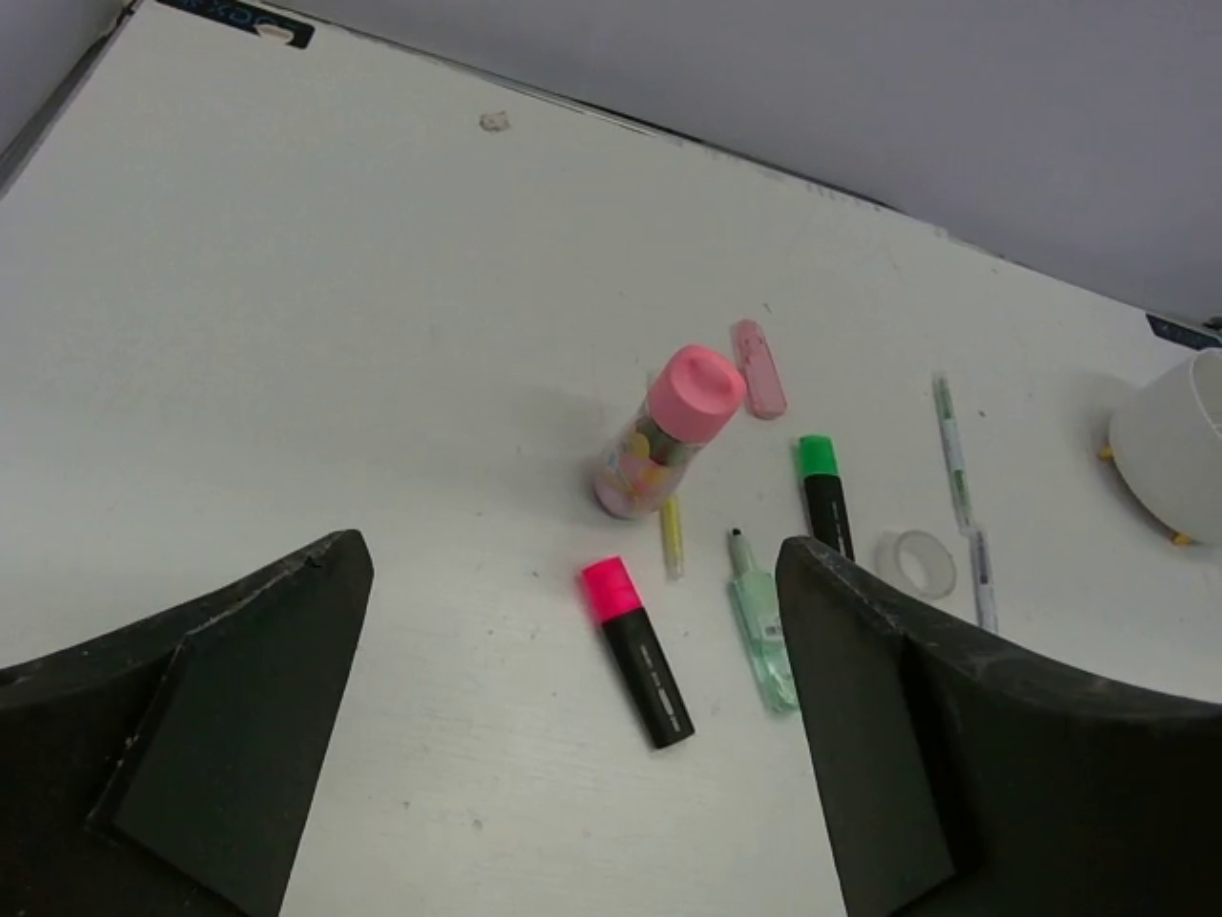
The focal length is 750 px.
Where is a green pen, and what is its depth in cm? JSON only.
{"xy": [753, 591], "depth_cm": 45.3}
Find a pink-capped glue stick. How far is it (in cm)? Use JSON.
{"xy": [694, 400], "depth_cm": 36.3}
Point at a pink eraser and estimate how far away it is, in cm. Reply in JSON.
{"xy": [766, 396], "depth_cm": 53.8}
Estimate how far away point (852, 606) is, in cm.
10.6
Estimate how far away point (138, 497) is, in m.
0.38
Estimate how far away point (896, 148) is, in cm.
71.0
